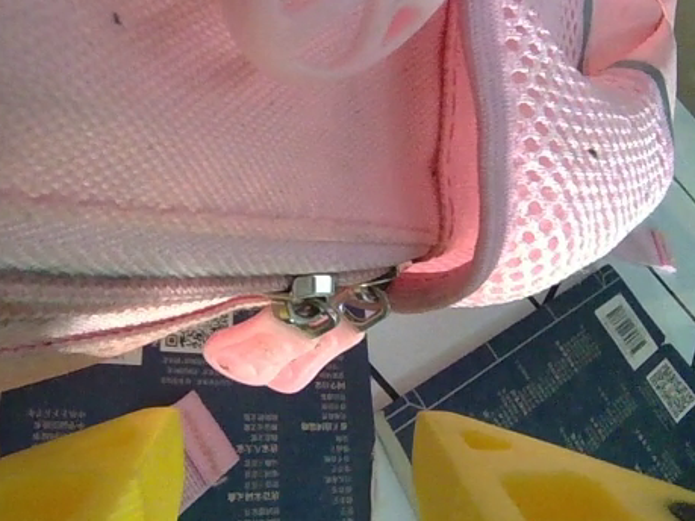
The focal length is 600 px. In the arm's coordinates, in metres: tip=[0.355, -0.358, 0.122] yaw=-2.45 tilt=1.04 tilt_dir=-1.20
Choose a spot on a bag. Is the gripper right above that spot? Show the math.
Bag: at (85, 150)
Going straight down, the gripper lands at: (130, 487)
Gap right in the image ≈ -0.042 m
Gap up in the image ≈ 0.018 m
Image right, in the arm's axes = (cos(yaw), sin(yaw)) = (cos(-2.45), sin(-2.45)) = (-0.770, -0.638)
Image up, in the arm's axes = (-sin(yaw), cos(yaw)) = (0.638, -0.770)
Move = gap right × image right + gap up × image up = -0.042 × (-0.770, -0.638) + 0.018 × (0.638, -0.770) = (0.044, 0.013) m
Target = tip + move = (0.355, -0.358) + (0.044, 0.013) = (0.399, -0.345) m
Length of the move = √(0.044² + 0.013²) = 0.046 m
Lined up (within 0.02 m)? 0.046 ≥ 0.02, so no
